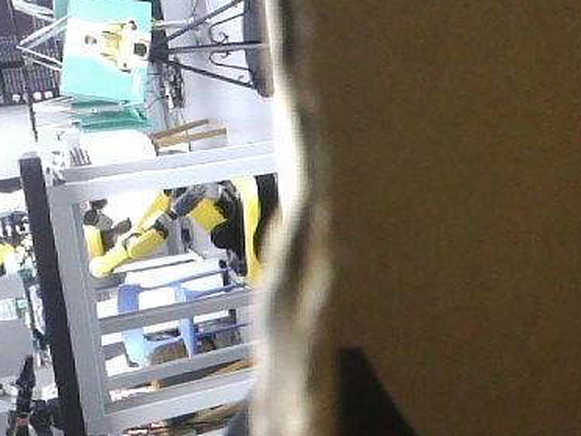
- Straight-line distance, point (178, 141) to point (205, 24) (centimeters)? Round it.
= 87
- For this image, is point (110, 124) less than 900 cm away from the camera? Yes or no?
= Yes
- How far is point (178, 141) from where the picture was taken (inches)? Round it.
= 204
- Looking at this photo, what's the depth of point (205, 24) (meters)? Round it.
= 4.66
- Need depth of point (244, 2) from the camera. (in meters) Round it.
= 4.09
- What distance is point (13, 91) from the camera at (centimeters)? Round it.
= 457
